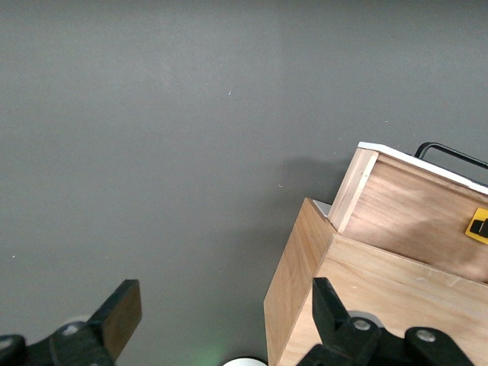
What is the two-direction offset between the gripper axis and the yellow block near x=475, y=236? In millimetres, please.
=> right 350 millimetres and down 37 millimetres
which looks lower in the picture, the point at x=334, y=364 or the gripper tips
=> the point at x=334, y=364
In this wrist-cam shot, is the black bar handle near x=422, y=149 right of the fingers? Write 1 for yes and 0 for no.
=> 1
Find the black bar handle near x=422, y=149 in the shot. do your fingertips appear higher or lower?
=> lower
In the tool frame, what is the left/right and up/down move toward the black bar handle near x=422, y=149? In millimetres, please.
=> right 265 millimetres and up 93 millimetres
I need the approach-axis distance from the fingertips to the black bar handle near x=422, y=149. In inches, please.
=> approximately 10.6 inches
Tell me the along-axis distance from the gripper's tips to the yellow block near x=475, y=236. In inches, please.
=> approximately 10.6 inches
